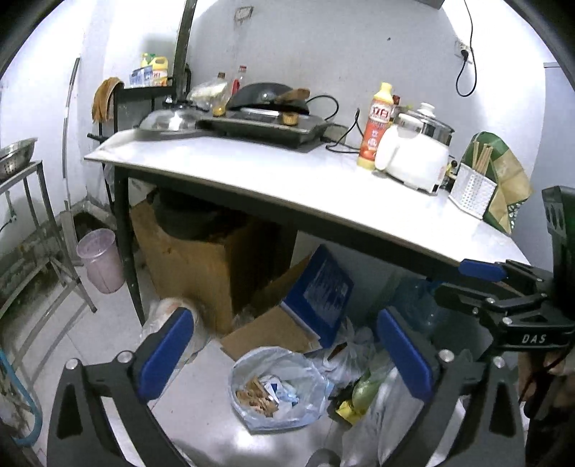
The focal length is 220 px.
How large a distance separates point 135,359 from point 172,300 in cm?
72.7

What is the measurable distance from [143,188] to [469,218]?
1064 millimetres

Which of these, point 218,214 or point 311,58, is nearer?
point 218,214

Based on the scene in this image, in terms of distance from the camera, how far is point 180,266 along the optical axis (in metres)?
0.67

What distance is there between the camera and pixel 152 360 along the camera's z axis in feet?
0.22

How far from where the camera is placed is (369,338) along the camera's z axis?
63.3 centimetres

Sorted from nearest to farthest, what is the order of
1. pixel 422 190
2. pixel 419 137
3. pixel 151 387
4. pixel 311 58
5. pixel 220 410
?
pixel 151 387, pixel 419 137, pixel 422 190, pixel 220 410, pixel 311 58

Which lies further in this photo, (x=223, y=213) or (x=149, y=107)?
(x=149, y=107)

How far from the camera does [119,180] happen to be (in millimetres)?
436

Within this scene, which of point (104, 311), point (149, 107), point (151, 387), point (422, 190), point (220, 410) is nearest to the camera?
point (151, 387)

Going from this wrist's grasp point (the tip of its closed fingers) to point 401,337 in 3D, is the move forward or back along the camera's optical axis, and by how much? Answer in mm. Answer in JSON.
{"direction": "back", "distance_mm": 48}

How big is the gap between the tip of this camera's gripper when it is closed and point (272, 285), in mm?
736

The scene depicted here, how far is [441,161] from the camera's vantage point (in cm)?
39.3

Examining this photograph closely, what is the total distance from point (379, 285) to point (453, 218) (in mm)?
410

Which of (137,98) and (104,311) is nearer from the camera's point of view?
(137,98)

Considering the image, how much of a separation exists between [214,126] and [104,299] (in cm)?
97.9

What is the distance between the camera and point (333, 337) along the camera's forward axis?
20.69 inches

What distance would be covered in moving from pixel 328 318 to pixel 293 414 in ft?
0.89

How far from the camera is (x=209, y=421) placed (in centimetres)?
53.9

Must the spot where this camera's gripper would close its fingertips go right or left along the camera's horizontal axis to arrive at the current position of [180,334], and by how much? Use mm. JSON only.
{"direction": "left", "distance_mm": 52}

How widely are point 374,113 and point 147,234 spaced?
2.476 feet

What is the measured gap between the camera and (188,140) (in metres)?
0.53

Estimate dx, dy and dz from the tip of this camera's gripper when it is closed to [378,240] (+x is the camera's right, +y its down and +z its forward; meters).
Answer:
(0.121, -0.041, 0.135)

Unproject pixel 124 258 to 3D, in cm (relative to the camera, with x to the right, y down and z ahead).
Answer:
(-50.4, 4.3, 56.7)

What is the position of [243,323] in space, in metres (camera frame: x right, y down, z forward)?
(-0.146, 0.284, 0.759)

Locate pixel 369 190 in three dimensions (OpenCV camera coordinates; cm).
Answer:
(15.3, -9.9, 36.9)

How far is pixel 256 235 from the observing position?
2.329 ft
